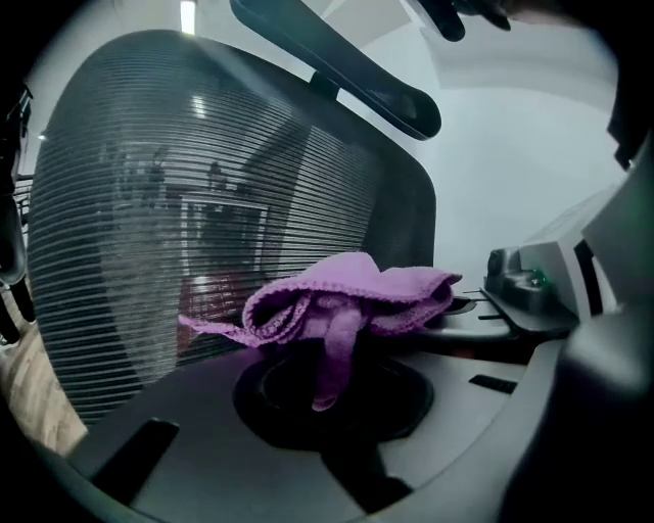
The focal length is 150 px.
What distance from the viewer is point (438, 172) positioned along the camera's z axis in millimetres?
337

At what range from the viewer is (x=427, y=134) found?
0.211m

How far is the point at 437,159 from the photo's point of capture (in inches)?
13.06

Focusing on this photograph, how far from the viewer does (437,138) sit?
1.040ft

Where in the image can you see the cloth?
(341,302)

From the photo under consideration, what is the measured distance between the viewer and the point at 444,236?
35.1 centimetres

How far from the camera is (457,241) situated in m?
0.329

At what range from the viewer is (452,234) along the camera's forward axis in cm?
33.6
